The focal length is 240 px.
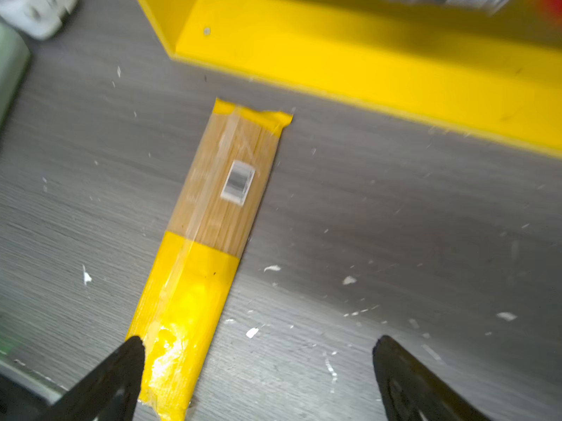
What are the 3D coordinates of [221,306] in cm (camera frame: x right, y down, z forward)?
(-5.7, 8.5, 21.9)

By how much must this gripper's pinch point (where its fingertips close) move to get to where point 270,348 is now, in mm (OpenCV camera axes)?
(-1, 72, 130)

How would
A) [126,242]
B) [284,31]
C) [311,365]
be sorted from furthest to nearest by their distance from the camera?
1. [284,31]
2. [126,242]
3. [311,365]

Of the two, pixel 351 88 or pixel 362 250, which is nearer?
pixel 362 250

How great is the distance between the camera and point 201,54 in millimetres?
283

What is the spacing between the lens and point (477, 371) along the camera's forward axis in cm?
21.7

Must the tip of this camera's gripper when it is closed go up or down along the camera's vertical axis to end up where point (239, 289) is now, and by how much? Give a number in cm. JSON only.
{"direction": "down", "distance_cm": 2.4}

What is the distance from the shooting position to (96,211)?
258 mm

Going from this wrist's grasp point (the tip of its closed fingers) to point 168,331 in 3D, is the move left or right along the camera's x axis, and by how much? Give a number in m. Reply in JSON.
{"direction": "left", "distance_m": 0.091}

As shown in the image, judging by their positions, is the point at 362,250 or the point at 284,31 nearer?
the point at 362,250

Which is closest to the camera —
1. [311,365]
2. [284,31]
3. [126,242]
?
[311,365]

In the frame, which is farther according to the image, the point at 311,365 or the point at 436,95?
the point at 436,95

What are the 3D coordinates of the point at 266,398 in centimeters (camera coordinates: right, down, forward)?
(-1.4, 16.2, 21.5)

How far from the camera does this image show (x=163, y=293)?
8.21 inches

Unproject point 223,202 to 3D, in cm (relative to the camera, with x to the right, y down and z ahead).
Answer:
(-5.7, -0.7, 22.5)

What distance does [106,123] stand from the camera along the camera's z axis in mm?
281

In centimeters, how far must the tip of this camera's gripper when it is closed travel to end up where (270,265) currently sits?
14.5

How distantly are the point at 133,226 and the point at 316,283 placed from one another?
0.207 meters

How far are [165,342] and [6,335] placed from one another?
0.665 feet

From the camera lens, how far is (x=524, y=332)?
223 mm

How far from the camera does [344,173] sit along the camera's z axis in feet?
0.843

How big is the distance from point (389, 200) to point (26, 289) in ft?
1.338

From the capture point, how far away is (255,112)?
0.251 m

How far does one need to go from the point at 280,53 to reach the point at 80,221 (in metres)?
0.297

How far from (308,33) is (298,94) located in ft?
0.231

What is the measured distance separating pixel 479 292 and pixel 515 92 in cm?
19.2

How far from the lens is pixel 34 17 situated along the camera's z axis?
0.903ft
